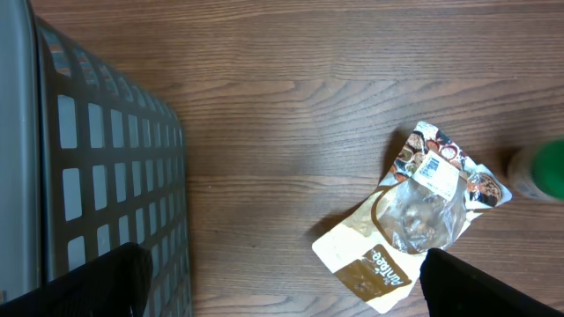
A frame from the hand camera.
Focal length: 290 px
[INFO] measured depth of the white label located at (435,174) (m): 0.32
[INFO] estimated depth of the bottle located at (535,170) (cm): 30
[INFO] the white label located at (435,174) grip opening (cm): 5
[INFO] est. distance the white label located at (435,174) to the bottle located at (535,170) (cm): 10
